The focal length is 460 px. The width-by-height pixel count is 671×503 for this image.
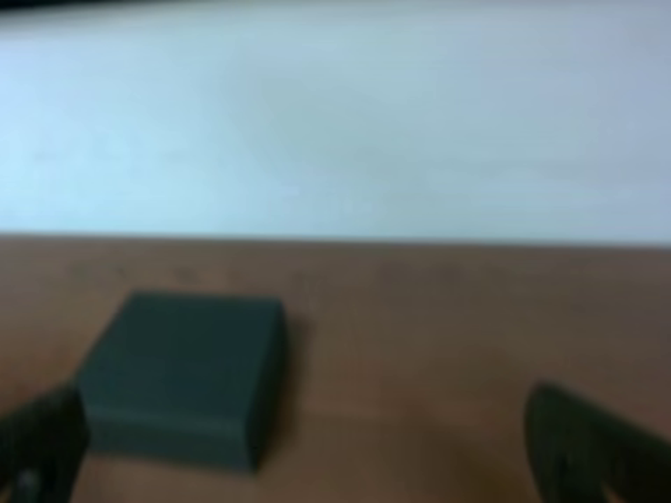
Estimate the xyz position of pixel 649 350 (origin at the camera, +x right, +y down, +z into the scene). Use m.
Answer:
(0.375, 0.119, 0.574)

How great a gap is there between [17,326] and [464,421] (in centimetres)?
62.7

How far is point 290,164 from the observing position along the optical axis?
740mm

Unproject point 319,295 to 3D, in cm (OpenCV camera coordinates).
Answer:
(-2.5, 6.5, 67.1)

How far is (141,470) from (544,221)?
665mm

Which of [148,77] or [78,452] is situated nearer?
[78,452]

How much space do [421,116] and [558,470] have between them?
25.29 inches

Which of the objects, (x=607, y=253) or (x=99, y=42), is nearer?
(x=99, y=42)

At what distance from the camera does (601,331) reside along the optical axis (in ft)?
1.966

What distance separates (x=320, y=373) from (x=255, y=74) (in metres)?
0.441

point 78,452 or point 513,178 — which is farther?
point 513,178

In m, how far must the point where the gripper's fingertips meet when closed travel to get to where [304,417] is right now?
0.439

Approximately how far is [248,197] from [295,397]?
38.2 centimetres

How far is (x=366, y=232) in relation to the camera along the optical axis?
0.792m

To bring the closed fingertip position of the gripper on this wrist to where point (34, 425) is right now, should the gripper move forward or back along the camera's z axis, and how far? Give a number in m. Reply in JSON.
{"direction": "back", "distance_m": 0.022}

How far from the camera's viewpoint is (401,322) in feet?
2.046

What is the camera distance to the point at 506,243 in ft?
2.494

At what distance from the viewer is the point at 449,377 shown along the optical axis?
0.546 m

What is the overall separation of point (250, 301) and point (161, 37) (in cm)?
42.5

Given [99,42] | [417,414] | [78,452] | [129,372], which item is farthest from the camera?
[99,42]

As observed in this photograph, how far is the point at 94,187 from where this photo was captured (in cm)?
80.3

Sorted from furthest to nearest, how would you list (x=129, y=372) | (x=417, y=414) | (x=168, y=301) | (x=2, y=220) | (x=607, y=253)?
(x=2, y=220) > (x=607, y=253) > (x=168, y=301) > (x=417, y=414) > (x=129, y=372)

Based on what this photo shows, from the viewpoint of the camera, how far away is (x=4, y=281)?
0.720m

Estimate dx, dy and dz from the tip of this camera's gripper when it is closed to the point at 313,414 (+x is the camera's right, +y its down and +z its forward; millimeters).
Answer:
(-17, 148, 415)

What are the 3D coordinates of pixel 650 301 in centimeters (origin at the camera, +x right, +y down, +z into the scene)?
(42.1, 6.7, 64.2)

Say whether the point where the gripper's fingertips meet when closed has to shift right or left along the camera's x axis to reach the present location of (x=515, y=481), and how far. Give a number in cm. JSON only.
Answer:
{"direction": "right", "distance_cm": 17.8}

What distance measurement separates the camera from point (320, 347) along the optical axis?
23.18 inches
